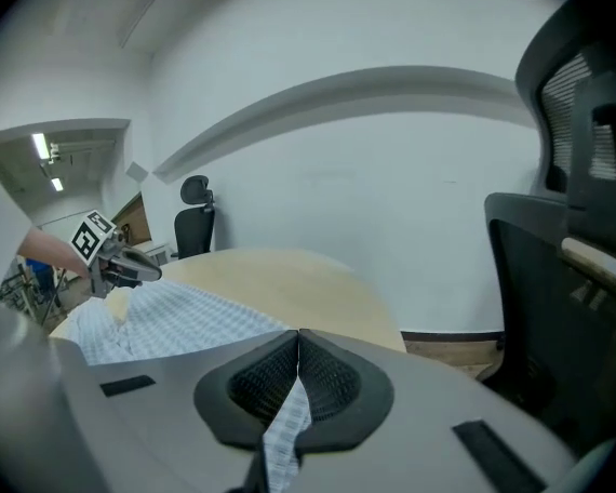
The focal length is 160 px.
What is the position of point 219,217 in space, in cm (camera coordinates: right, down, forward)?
(-68.0, -22.4, 116.3)

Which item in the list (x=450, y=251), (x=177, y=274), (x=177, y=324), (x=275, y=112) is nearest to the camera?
(x=177, y=324)

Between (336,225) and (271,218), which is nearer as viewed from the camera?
(336,225)

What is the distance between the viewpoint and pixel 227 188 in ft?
3.462

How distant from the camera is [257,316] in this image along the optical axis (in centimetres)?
28.4

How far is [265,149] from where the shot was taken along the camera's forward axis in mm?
877

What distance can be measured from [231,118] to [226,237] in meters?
0.834

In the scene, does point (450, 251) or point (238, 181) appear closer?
point (450, 251)

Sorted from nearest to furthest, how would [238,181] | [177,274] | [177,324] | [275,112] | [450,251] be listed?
[177,324] → [177,274] → [450,251] → [275,112] → [238,181]

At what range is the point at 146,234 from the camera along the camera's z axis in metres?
1.929

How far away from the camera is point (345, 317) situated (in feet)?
0.873

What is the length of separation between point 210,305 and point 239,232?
0.890 metres

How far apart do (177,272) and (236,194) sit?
27.31 inches

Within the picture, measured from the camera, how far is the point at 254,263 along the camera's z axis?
553 millimetres

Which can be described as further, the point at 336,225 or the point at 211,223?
the point at 211,223

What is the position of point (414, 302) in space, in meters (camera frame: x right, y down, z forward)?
(0.619, 0.320, 0.839)

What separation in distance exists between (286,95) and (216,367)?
997mm

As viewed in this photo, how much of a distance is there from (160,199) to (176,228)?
1.061 m

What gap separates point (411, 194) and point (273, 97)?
2.699 ft

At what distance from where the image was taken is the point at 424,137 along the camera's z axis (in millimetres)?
591

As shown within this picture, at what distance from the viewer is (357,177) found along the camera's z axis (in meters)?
0.760

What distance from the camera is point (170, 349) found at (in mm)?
191

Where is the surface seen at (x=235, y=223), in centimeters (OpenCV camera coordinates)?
(-52.9, -17.0, 112.1)
